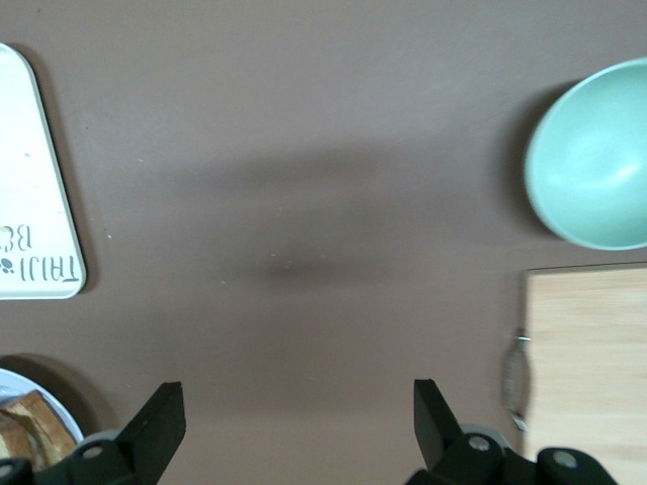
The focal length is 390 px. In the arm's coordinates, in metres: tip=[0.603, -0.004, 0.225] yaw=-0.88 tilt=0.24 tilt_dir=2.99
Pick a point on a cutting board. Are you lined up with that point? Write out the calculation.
Cutting board: pixel (587, 313)
Where the gripper would land: (354, 242)
Gap right in the image ≈ 0.214 m
Gap up in the image ≈ -0.057 m
Image right, in the arm's axes = (cos(yaw), sin(yaw)) = (cos(-0.88), sin(-0.88)) = (0.637, -0.771)
Image up, in the arm's axes = (-sin(yaw), cos(yaw)) = (0.771, 0.637)
Move = gap right · image right + gap up · image up = 0.214 · (0.637, -0.771) + (-0.057) · (0.771, 0.637) = (0.092, -0.201) m
New position = tip + move = (0.603, -0.004) + (0.092, -0.201) = (0.695, -0.205) m
Length of the move = √(0.092² + (-0.201)²) = 0.221 m
Lined up (within 0.02 m)? 0.221 ≥ 0.02, so no
